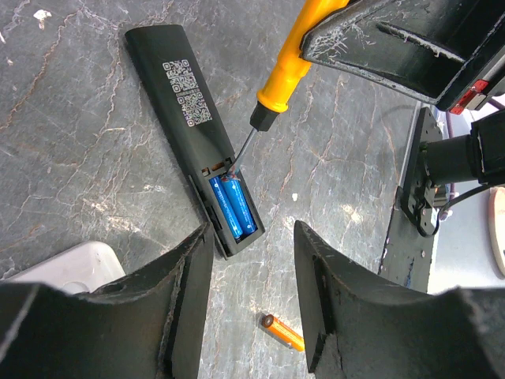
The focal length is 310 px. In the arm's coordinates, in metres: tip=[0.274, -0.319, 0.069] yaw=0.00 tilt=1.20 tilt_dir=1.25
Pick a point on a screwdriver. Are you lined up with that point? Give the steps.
Screwdriver: pixel (289, 69)
Going straight down, the gripper lands at: (192, 238)
Offset right in the image ≈ 0.005 m
Offset up in the image ≈ 0.077 m
Image right, in the arm's axes = (cos(yaw), sin(yaw)) = (cos(0.00), sin(0.00)) = (1.000, 0.000)
Image up, in the arm's axes = (-sin(yaw), cos(yaw)) = (0.000, 1.000)
Move = offset right · image right + offset up · image up = 0.005 · (1.000, 0.000) + 0.077 · (0.000, 1.000) = (0.005, 0.077) m
Goal = tip + move = (0.274, -0.319) + (0.005, 0.077) = (0.279, -0.242) m
Length of the move = √(0.005² + 0.077²) = 0.077 m
Lined up (within 0.02 m)? 0.077 ≥ 0.02, so no
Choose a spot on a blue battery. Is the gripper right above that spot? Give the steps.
Blue battery: pixel (233, 225)
Going straight down, the gripper lands at: (192, 238)
Offset right in the image ≈ 0.023 m
Offset up in the image ≈ 0.008 m
Image right, in the arm's axes = (cos(yaw), sin(yaw)) = (cos(0.00), sin(0.00)) = (1.000, 0.000)
Image up, in the arm's axes = (-sin(yaw), cos(yaw)) = (0.000, 1.000)
Move = offset right · image right + offset up · image up = 0.023 · (1.000, 0.000) + 0.008 · (0.000, 1.000) = (0.023, 0.008) m
Goal = tip + move = (0.274, -0.319) + (0.023, 0.008) = (0.297, -0.311) m
Length of the move = √(0.023² + 0.008²) = 0.024 m
Lined up (within 0.02 m)? 0.024 ≥ 0.02, so no
